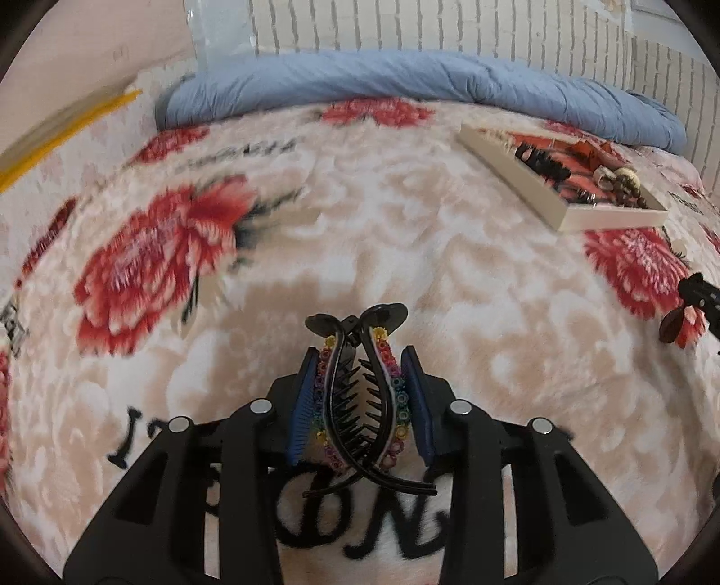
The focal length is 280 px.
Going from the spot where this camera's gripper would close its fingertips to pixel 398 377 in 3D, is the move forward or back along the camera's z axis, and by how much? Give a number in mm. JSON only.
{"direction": "back", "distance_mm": 30}

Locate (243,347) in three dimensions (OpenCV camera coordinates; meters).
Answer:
(-0.071, 0.037, 0.157)

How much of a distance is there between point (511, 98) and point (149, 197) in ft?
2.847

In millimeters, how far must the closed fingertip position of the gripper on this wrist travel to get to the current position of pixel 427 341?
46

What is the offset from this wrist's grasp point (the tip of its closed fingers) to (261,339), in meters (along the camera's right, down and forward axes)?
(-0.059, -0.003, 0.029)

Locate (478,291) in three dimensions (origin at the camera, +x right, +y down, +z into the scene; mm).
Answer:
(79, 3, 175)

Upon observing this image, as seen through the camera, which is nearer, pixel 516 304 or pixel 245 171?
pixel 516 304

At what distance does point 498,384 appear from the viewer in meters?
0.135

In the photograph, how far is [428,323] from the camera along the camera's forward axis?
0.163 metres

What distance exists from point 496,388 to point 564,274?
12.6cm

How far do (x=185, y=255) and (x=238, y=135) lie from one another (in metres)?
0.409

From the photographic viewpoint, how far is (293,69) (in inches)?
21.80

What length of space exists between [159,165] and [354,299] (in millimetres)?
577

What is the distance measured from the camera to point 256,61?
58.5 cm

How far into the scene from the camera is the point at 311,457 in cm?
11.6

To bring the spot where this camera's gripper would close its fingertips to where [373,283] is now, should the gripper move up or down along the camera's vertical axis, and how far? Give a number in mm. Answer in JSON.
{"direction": "up", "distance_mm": 37}

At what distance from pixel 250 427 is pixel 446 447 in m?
0.054

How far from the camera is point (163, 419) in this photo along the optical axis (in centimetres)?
12.4

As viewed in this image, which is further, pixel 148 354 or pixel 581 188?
pixel 581 188

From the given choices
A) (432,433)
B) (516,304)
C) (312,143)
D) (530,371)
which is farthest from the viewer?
(312,143)

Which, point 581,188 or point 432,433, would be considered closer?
point 432,433

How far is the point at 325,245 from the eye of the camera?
214 mm

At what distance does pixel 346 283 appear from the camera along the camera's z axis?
18.8 cm

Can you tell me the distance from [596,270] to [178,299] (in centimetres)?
36.0

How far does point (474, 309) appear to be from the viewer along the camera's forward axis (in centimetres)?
16.6

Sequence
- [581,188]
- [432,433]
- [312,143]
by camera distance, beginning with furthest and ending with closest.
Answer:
[312,143] > [581,188] > [432,433]

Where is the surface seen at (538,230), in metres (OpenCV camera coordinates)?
(0.172, -0.055, 0.224)
